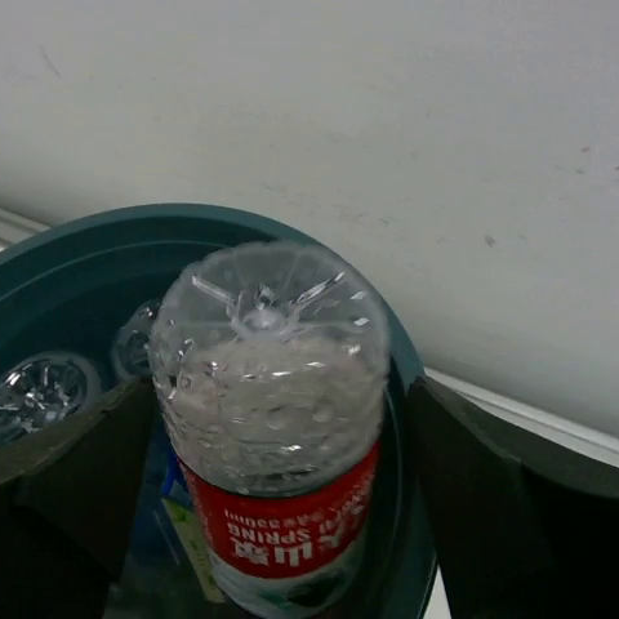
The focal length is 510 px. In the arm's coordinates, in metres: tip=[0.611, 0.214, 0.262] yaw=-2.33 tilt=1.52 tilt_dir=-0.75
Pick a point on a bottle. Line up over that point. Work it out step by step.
Bottle: pixel (272, 431)
Going straight down, the gripper lands at: (279, 389)
Error right in the picture ≈ 0.003 m
Error up in the picture ≈ -0.029 m
Picture right, in the arm's axes = (cos(yaw), sin(yaw)) = (cos(-2.33), sin(-2.33)) = (-0.688, -0.725)
Picture up, in the arm's axes = (-sin(yaw), cos(yaw)) = (0.725, -0.688)
Move = error right × picture right + error up × picture up = 0.003 × (-0.688, -0.725) + (-0.029) × (0.725, -0.688) = (-0.023, 0.018) m
Goal = tip + move = (0.611, 0.214) + (-0.023, 0.018) = (0.588, 0.232) m
Length of the move = √((-0.023)² + 0.018²) = 0.029 m
Lined up already (within 0.02 m)? 0.029 ≥ 0.02, so no
